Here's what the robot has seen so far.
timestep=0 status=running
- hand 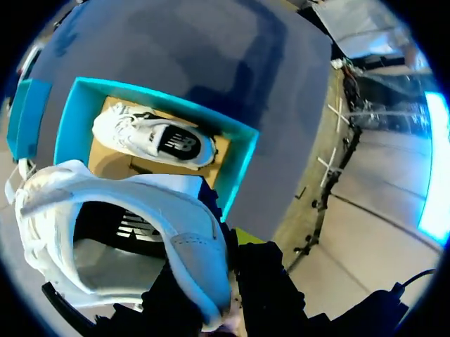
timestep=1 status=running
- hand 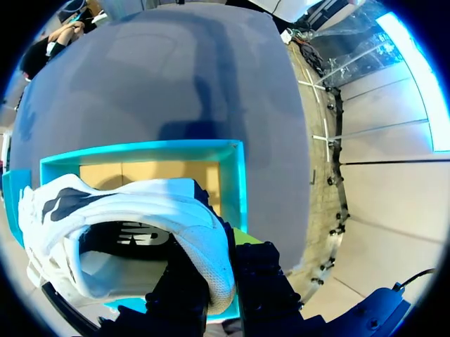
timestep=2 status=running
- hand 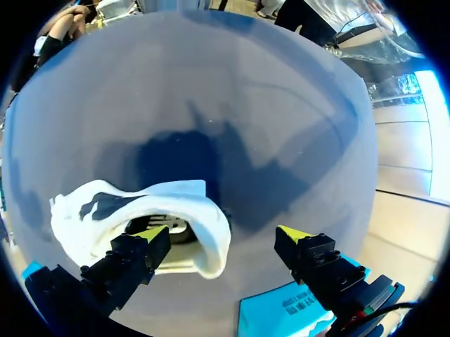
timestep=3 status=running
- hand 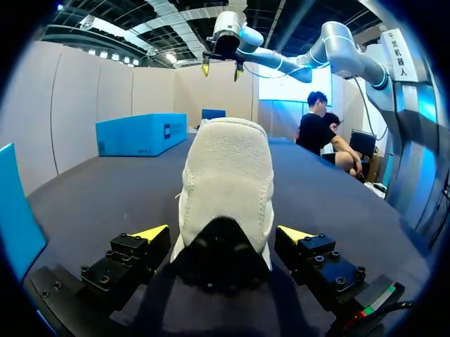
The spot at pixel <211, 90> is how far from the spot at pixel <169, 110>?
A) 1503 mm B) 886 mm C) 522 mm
B
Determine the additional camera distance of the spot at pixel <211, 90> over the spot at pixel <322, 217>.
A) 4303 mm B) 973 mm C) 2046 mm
C
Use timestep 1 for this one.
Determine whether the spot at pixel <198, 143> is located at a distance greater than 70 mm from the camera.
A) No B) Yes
B
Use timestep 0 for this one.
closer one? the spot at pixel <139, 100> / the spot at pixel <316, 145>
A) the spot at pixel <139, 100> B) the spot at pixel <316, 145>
A
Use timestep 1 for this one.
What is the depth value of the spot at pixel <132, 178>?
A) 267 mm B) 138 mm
A
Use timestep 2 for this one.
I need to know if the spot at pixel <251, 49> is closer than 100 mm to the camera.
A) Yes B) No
B
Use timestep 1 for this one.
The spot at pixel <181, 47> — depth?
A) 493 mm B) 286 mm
B
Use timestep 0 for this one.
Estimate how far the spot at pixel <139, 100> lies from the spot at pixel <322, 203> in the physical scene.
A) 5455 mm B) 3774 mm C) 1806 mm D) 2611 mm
C
